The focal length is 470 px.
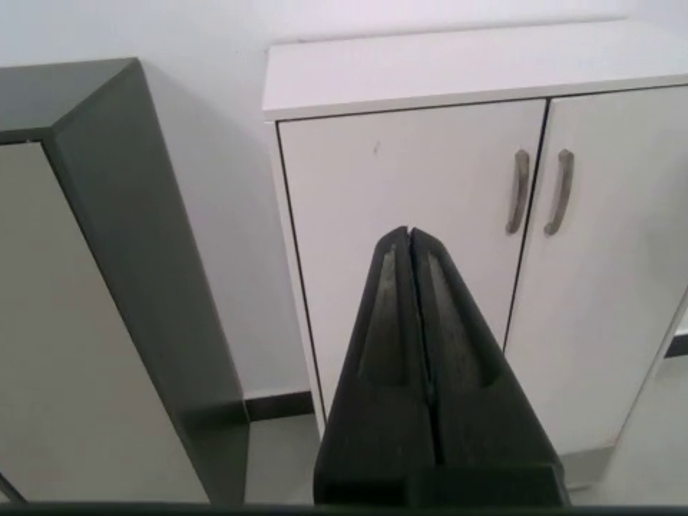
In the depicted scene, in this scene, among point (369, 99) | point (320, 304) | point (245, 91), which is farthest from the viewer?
point (245, 91)

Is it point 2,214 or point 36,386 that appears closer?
point 2,214

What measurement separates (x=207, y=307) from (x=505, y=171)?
537mm

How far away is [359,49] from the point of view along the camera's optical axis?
544 millimetres

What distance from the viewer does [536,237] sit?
48.3 cm

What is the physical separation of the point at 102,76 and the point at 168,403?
14.96 inches

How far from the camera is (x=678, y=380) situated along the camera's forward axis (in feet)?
3.174

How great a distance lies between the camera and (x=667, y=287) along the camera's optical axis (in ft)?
1.798

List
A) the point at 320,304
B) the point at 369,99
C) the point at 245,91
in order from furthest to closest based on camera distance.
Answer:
the point at 245,91
the point at 320,304
the point at 369,99

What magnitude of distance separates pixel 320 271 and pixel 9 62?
0.460 metres

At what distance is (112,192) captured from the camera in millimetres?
480

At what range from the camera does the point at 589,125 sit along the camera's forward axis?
0.416m

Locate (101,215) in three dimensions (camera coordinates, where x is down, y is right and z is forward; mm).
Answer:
(-39, -228, 450)

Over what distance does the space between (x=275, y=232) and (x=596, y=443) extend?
2.082 ft

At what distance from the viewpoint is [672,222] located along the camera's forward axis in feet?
1.608

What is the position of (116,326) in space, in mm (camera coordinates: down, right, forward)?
(71, -235, 495)

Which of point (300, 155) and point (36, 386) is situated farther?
point (36, 386)

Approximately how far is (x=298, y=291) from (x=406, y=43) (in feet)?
1.044

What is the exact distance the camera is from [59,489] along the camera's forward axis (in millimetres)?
644

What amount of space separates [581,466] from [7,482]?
0.870 m

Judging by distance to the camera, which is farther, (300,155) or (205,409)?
(205,409)

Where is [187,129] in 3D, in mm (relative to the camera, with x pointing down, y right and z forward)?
(-174, -213, 649)

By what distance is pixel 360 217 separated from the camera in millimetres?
446
